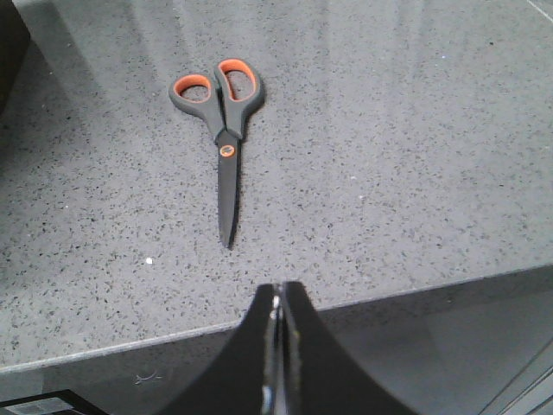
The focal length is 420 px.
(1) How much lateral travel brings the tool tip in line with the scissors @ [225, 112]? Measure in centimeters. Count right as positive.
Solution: -4.0
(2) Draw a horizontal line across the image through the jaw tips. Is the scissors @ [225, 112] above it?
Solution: yep
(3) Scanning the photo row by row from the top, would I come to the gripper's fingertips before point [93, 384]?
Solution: yep
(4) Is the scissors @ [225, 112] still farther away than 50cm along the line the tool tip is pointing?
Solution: nope
